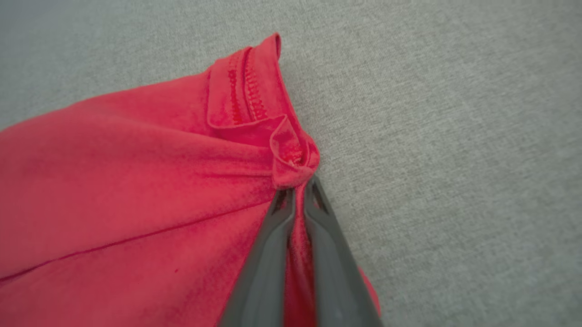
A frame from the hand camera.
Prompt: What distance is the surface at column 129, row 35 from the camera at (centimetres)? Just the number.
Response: 15.0

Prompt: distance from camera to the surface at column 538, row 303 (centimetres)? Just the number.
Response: 7.6

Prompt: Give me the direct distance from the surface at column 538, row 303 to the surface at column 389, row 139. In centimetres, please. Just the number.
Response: 8.1

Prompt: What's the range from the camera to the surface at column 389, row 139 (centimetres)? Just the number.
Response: 10.1

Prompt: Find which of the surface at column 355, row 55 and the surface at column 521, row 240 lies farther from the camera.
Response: surface at column 355, row 55

